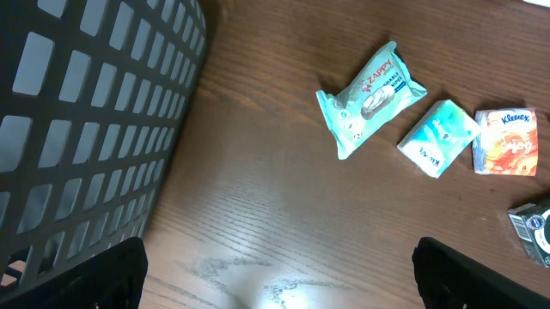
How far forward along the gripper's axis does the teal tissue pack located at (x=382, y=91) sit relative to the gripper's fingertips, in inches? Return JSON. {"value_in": 8.9}
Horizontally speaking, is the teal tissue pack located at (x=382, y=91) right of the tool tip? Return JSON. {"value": true}
